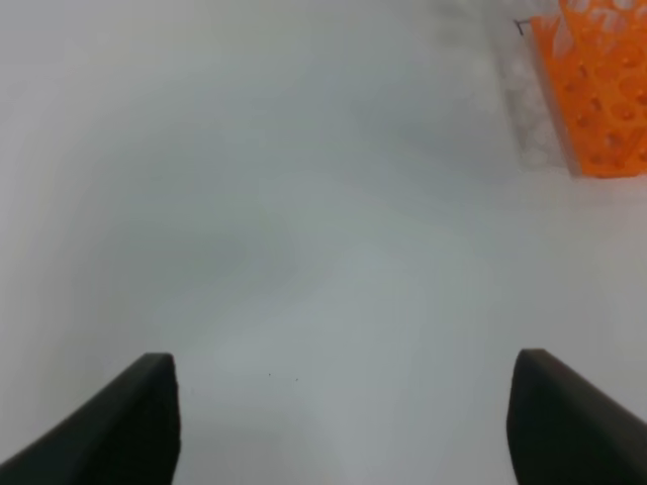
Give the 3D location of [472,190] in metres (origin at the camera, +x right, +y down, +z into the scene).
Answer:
(0.098, -0.038, 0.421)

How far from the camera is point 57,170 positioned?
0.427m

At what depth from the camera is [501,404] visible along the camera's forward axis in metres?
0.359

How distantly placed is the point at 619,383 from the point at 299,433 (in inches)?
7.48

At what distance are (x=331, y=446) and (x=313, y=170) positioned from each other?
184 mm

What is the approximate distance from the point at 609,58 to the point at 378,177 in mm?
164

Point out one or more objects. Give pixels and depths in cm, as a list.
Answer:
- rack [597, 92]: 38.5 cm

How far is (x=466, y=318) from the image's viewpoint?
381 millimetres

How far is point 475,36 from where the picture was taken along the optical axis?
0.480 metres

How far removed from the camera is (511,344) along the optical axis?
375 mm

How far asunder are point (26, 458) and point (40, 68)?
451 millimetres

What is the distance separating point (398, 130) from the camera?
1.447 feet

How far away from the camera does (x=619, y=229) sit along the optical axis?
0.409m

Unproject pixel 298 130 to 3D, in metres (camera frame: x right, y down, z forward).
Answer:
(-0.022, -0.083, 0.441)

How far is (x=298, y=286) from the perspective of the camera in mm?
390
